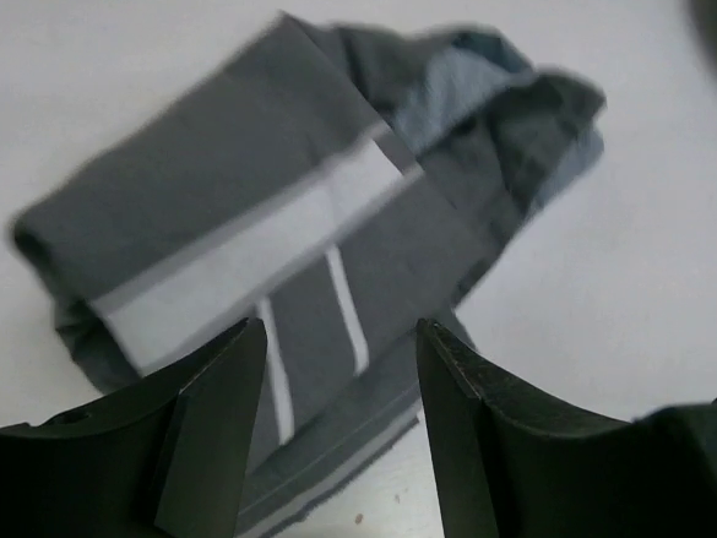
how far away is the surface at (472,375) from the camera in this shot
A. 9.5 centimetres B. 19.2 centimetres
A
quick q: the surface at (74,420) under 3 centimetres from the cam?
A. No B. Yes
A
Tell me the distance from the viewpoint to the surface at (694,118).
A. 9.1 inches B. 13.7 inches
B
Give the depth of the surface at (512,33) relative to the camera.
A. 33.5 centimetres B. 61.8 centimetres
A
